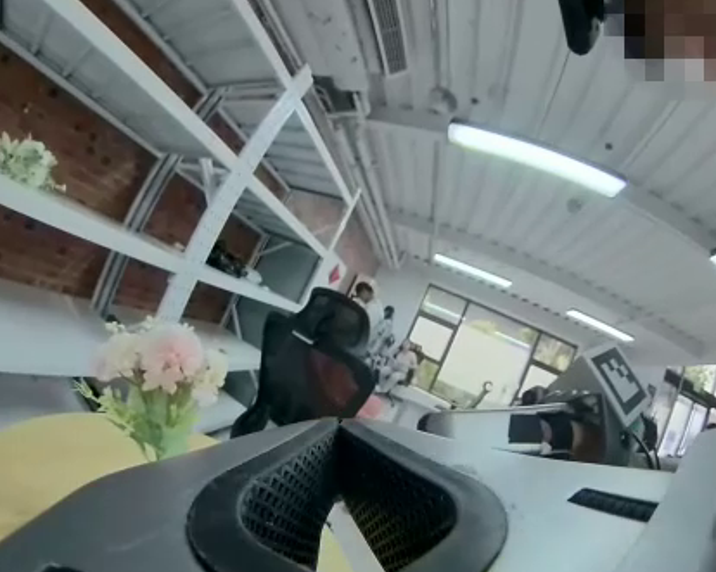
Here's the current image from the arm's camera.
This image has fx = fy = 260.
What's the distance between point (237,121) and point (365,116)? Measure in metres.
1.13 meters

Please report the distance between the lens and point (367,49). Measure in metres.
1.36 meters

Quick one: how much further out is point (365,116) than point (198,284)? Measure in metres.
0.39 meters

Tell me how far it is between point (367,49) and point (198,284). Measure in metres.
1.97 meters

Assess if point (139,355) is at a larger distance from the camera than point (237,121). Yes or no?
no

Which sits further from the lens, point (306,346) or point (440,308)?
point (440,308)

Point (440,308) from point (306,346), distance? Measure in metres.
5.54 meters

